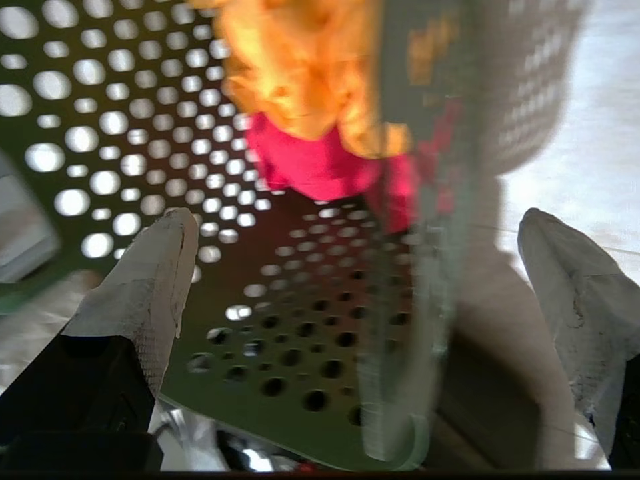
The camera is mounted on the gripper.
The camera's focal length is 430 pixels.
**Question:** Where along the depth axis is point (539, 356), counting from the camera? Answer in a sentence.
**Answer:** The camera is separated from point (539, 356) by 56.0 centimetres.

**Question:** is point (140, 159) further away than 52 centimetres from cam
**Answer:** No.

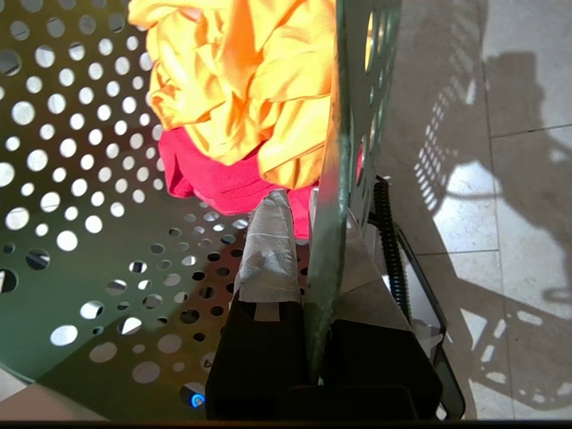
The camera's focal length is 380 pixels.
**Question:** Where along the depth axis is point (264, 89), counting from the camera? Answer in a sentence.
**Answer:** The camera is separated from point (264, 89) by 24.8 centimetres.

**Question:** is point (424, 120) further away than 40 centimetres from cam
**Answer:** Yes.

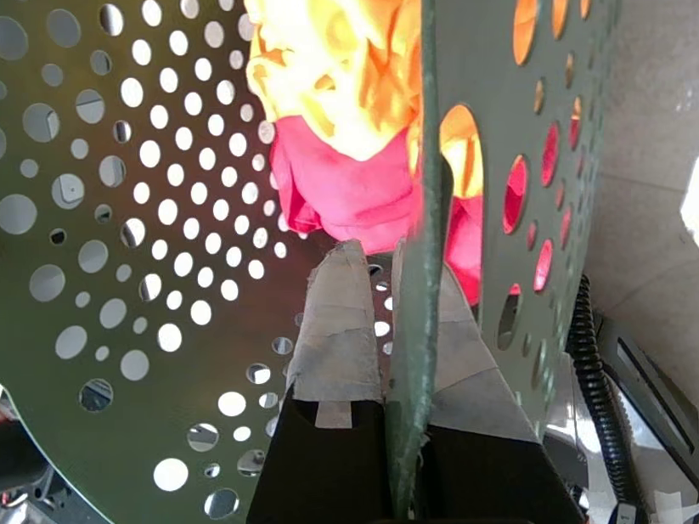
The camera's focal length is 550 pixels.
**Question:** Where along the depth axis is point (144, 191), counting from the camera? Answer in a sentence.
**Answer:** The camera is separated from point (144, 191) by 28.3 centimetres.

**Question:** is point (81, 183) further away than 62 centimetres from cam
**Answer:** No.

